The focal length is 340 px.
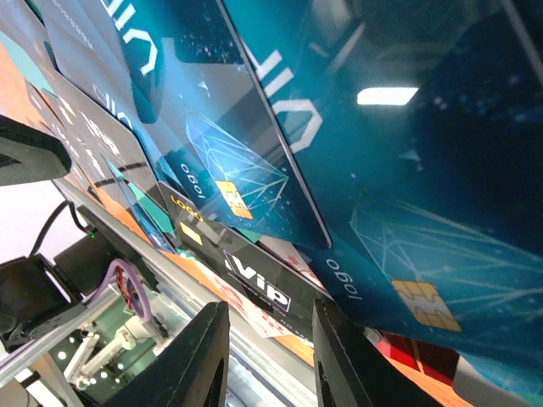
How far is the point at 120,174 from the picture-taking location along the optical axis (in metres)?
0.178

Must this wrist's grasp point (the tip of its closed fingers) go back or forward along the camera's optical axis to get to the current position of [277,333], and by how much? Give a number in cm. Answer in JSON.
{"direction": "forward", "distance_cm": 6.4}

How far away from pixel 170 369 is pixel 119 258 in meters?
0.385

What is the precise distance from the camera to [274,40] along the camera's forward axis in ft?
0.142

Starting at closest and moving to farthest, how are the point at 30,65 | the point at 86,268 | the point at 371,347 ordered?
the point at 371,347 → the point at 30,65 → the point at 86,268

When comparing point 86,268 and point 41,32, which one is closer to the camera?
point 41,32

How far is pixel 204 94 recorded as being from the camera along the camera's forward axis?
62mm

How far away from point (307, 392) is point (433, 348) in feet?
0.465

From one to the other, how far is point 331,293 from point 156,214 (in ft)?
0.393

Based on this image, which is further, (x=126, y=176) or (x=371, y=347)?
(x=126, y=176)

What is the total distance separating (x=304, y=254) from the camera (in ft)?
0.251

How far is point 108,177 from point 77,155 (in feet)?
0.217

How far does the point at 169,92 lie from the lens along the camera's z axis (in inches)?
2.86

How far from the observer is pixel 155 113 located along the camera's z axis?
0.282ft

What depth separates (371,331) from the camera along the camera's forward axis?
8.3 cm

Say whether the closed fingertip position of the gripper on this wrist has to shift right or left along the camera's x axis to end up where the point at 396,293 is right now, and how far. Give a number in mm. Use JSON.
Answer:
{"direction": "right", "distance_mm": 22}

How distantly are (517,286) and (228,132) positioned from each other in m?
0.051

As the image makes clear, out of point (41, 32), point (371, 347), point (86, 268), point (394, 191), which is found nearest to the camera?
point (394, 191)

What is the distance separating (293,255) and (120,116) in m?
0.076

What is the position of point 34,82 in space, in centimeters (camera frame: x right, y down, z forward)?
(-14.6, -7.4, 20.5)

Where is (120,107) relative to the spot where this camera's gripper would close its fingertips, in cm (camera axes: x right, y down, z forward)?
(-4.7, -6.3, 0.9)

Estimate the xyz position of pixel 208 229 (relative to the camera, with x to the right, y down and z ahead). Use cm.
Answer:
(-2.2, 1.0, 12.0)

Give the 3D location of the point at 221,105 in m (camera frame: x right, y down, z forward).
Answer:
(-0.009, -0.017, 0.061)

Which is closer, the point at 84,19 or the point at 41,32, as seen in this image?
the point at 84,19

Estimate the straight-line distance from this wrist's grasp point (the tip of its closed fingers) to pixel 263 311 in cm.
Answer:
5.2

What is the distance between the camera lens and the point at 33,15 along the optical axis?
122 mm

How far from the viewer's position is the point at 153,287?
37.8 cm
